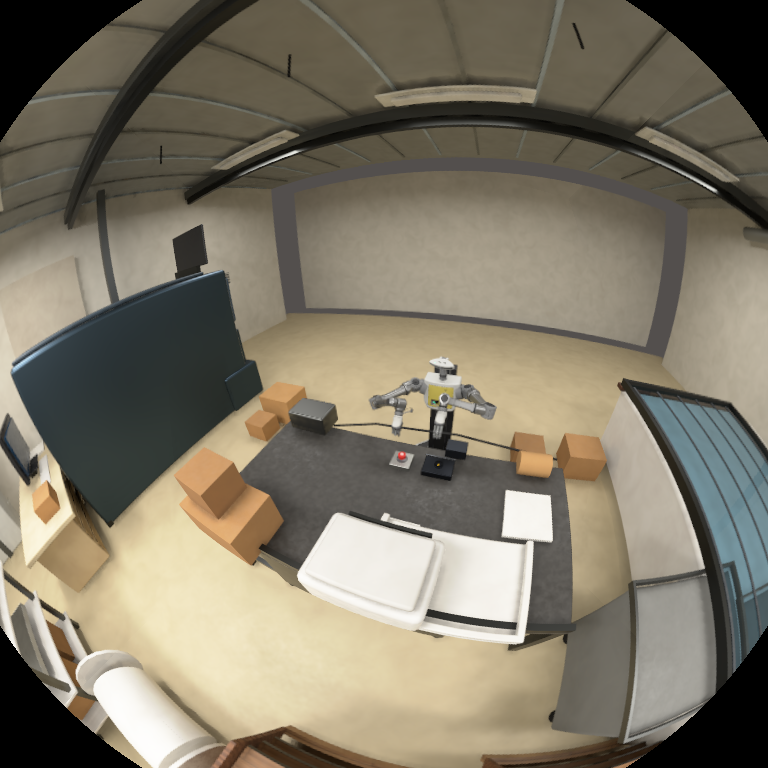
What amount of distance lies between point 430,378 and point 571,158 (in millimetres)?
5761

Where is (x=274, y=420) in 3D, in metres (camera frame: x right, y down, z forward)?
(-1.516, 0.505, 3.560)

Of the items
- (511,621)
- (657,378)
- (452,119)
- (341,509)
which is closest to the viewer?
(511,621)

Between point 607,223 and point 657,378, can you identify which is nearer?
point 657,378

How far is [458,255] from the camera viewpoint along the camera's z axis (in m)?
7.222

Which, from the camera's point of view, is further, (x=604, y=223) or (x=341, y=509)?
(x=604, y=223)

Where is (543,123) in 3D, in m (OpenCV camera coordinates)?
(2.028, -3.312, 1.896)

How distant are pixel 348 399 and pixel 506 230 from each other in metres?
6.414

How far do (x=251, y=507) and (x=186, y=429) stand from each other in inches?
110.41

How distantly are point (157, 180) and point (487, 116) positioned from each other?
5.816 metres

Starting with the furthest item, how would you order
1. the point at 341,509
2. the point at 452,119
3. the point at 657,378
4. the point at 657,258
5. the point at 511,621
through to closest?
the point at 657,258, the point at 657,378, the point at 452,119, the point at 341,509, the point at 511,621

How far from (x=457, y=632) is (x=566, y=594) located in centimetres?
65.9

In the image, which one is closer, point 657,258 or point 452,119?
point 452,119

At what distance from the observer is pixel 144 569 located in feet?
5.155

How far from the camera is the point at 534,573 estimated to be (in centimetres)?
109.2

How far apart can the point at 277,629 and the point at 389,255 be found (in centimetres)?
889.7

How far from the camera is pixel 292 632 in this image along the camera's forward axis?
1411 millimetres

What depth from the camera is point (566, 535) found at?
49.11 inches

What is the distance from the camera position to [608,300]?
599.7 centimetres

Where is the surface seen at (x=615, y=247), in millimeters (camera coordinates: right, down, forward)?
(6670, -3933, 5167)

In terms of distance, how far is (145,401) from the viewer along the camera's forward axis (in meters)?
2.506

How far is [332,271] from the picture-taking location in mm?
8870

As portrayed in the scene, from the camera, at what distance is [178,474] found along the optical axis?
3.905 ft
